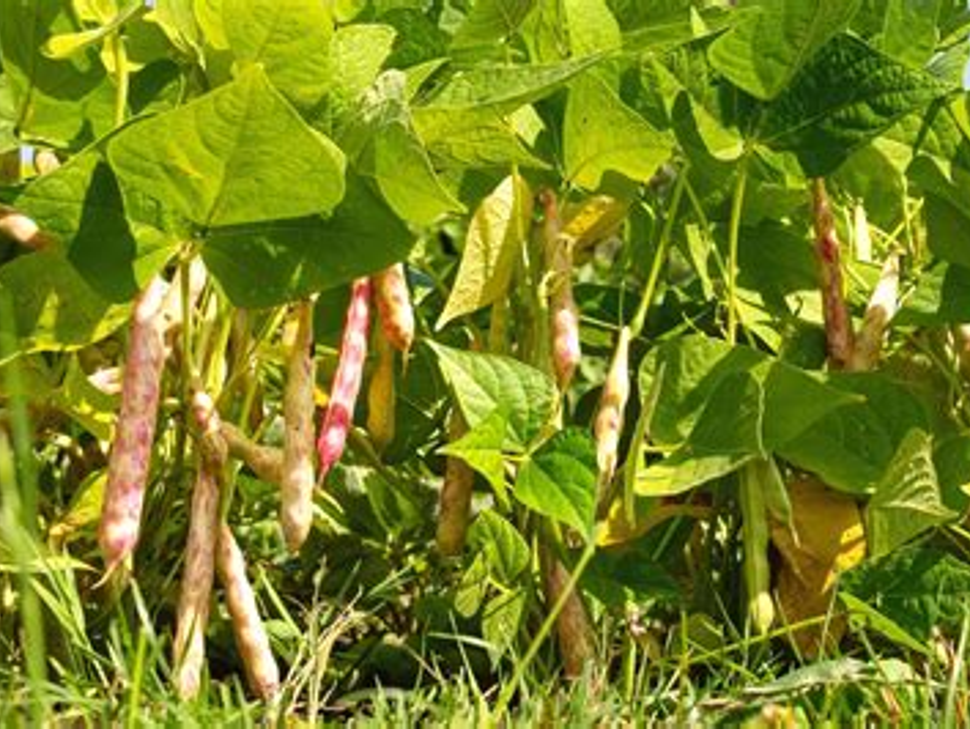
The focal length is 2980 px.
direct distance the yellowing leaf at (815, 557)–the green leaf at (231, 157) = 0.43 m
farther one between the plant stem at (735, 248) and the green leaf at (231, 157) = the plant stem
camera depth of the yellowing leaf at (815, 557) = 1.54 m
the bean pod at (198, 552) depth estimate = 1.35 m
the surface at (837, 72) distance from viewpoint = 1.44 m
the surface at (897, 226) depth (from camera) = 1.70 m
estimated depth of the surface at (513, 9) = 1.45 m
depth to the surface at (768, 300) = 1.62 m
